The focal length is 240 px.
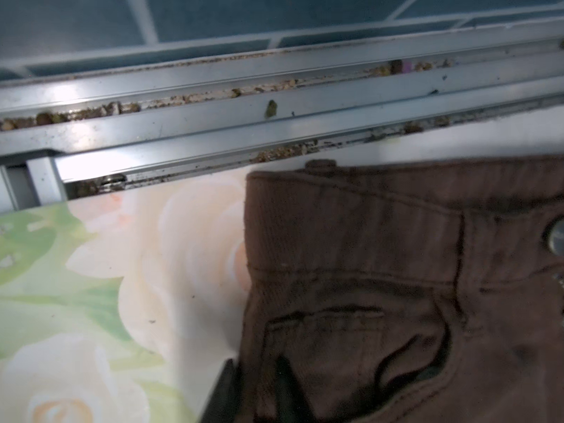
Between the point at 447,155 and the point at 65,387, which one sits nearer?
the point at 65,387

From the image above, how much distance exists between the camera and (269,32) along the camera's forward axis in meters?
0.129

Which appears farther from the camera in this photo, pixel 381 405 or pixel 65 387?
pixel 381 405

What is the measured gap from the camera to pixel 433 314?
0.393 feet

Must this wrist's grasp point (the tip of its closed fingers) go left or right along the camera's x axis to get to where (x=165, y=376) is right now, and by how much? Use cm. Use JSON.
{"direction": "left", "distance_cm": 4.0}

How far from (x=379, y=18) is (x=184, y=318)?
178 millimetres

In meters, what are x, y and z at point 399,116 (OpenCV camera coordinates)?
(0.072, -0.055, 0.162)

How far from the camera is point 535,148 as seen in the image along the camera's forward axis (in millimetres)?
164

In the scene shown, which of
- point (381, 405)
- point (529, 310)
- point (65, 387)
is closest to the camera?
point (65, 387)

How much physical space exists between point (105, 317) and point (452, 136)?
0.196 meters

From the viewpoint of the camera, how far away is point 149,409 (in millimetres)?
93

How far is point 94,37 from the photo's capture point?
0.094 metres

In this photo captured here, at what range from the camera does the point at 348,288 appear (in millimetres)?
106

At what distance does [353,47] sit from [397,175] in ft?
0.290

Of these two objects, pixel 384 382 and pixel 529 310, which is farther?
pixel 529 310

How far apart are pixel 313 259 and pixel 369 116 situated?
10.1 cm

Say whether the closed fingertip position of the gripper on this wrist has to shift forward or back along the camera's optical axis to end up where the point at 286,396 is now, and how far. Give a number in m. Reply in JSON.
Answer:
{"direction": "back", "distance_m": 0.022}

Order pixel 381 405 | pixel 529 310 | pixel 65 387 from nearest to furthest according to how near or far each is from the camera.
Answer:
1. pixel 65 387
2. pixel 381 405
3. pixel 529 310

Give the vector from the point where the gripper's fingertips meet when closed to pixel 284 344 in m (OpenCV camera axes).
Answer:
(0.012, -0.005, 0.006)

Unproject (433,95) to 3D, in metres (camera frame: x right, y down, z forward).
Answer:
(0.097, -0.070, 0.173)

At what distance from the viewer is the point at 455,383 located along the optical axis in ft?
0.391

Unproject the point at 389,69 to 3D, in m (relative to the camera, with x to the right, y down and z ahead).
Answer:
(0.068, -0.085, 0.169)

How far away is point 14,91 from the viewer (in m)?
0.099

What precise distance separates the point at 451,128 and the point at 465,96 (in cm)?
4.5

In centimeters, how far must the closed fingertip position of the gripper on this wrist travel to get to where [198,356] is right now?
2.7

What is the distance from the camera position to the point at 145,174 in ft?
0.369

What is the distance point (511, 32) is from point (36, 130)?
302mm
